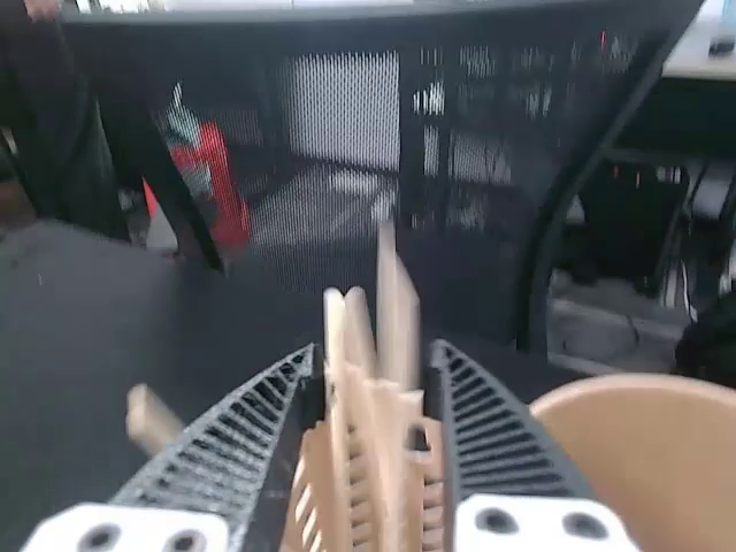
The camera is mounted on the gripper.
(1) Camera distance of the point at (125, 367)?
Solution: 0.376 metres
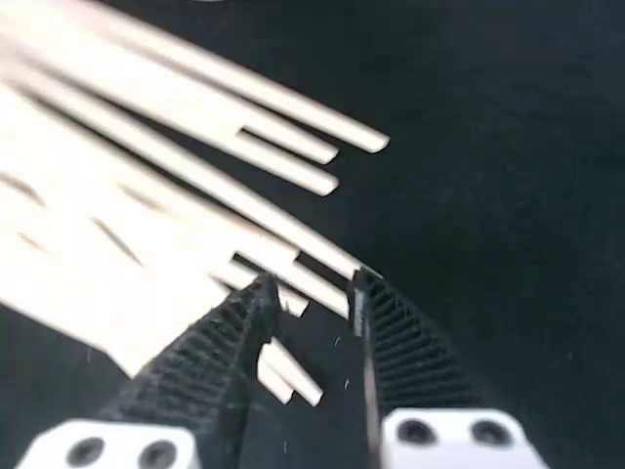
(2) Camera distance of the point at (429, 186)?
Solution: 0.183 metres
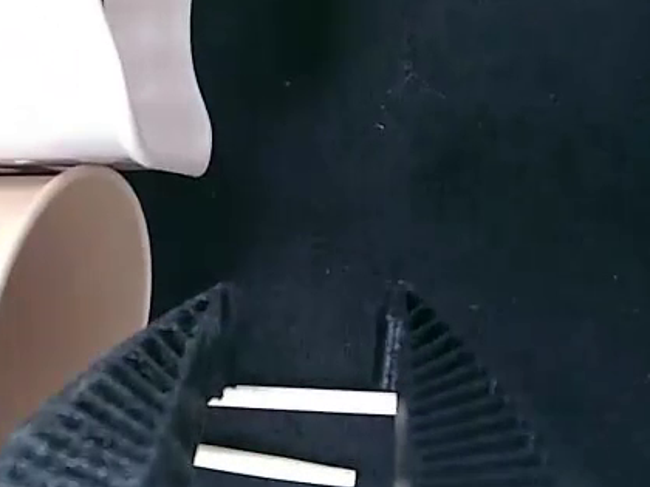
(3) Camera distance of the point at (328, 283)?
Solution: 0.188 metres
